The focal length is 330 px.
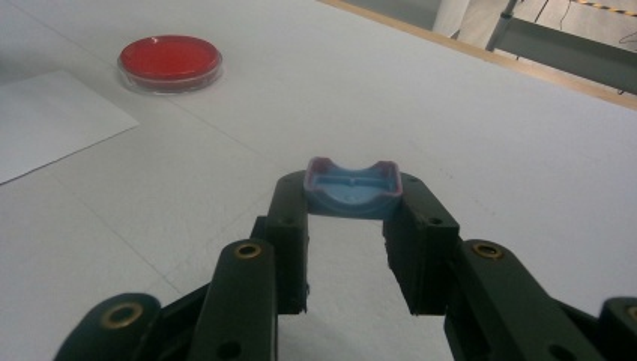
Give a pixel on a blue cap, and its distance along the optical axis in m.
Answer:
(353, 190), 0.081 m

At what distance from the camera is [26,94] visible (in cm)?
23.0

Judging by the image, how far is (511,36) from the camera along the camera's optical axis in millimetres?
1400

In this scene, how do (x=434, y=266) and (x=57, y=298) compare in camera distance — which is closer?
(x=434, y=266)

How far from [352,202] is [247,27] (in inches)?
13.47

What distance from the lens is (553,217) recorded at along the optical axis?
206mm

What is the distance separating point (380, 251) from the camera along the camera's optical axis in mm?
171

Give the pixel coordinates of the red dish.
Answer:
(170, 62)

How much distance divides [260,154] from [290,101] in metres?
0.069

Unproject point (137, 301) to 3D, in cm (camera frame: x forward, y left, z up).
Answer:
(5.3, 2.9, -2.0)

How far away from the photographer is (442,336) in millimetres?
143

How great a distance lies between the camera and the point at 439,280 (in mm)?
68

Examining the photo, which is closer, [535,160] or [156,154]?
[156,154]

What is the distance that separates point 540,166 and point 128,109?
11.98 inches

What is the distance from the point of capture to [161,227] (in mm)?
165

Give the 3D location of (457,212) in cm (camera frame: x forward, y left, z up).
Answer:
(19.8, -8.5, -2.0)

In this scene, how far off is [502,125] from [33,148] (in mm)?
338

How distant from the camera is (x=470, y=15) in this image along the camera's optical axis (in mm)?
2507
